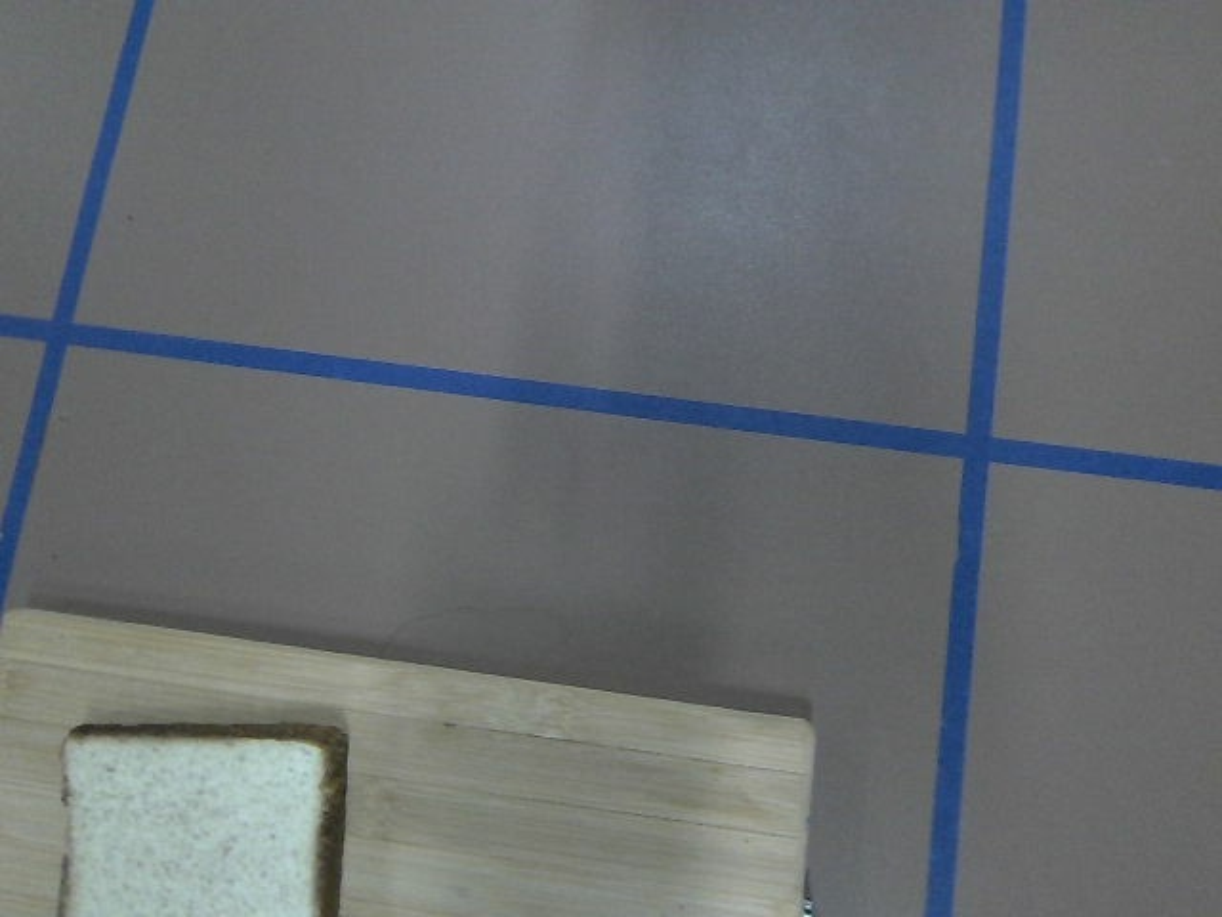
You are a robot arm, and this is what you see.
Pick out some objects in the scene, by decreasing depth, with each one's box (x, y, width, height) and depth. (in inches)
- wooden cutting board: [0, 611, 813, 306], 13.3 in
- white bread slice: [59, 724, 289, 193], 13.2 in

